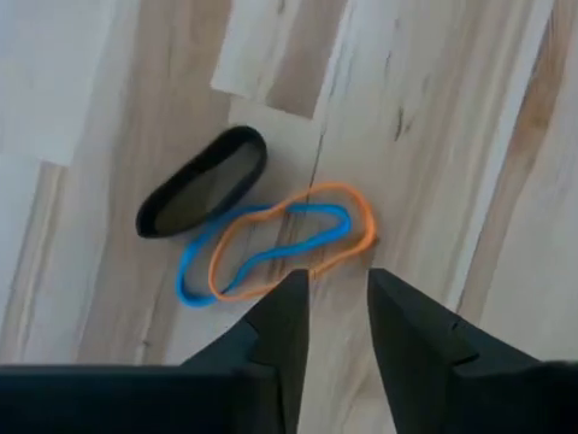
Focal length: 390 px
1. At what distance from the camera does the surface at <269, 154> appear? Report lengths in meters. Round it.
I'd estimate 0.17 m.
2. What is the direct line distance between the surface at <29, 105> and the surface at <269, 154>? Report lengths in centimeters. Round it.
approx 10 cm
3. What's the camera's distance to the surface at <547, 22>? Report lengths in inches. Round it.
Around 7 in.
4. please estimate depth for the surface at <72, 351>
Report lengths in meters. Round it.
0.17 m.
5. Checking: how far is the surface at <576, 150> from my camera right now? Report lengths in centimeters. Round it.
17 cm from the camera.
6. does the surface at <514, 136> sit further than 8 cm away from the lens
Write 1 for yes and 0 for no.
1
